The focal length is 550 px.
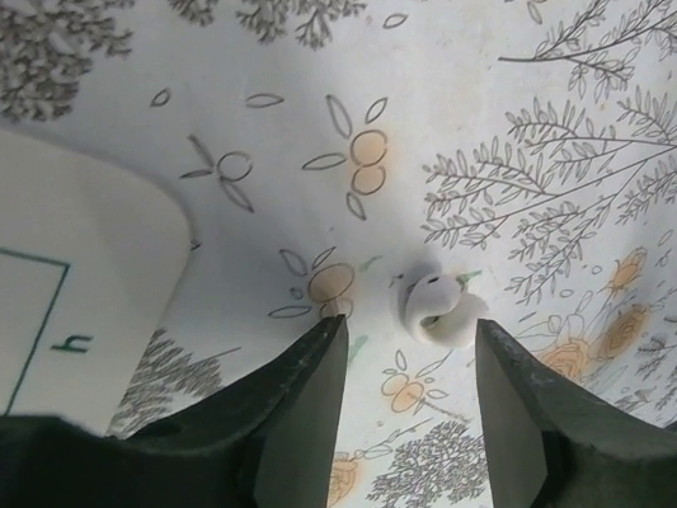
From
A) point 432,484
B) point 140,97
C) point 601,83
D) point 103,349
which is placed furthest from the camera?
point 432,484

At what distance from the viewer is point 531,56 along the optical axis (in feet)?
0.447

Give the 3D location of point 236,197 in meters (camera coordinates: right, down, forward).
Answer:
(-0.021, -0.012, 0.122)

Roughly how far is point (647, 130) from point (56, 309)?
0.175m

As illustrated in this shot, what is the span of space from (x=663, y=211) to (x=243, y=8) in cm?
17.4

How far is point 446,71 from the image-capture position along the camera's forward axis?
12.8 cm

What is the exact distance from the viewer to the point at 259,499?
6.6 cm

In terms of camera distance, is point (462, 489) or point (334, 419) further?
point (462, 489)

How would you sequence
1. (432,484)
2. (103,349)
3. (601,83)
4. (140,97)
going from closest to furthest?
(140,97)
(103,349)
(601,83)
(432,484)

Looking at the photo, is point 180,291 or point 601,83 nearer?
point 180,291

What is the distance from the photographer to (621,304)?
217 mm

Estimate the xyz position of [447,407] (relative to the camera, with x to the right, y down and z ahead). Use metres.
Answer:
(0.040, 0.056, 0.195)

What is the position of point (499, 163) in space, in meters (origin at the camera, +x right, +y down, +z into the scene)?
(0.045, -0.026, 0.149)

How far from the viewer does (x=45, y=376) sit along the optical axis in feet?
0.402

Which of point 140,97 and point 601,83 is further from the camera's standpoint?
point 601,83

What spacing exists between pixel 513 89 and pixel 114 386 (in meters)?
0.121

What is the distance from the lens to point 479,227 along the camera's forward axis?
0.520 ft

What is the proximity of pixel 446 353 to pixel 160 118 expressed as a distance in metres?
0.116

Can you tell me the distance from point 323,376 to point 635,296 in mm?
171

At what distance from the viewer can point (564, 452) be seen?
59 millimetres

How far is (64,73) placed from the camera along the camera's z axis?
0.323 ft

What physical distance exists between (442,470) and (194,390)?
12.0cm

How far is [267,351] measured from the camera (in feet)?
0.481
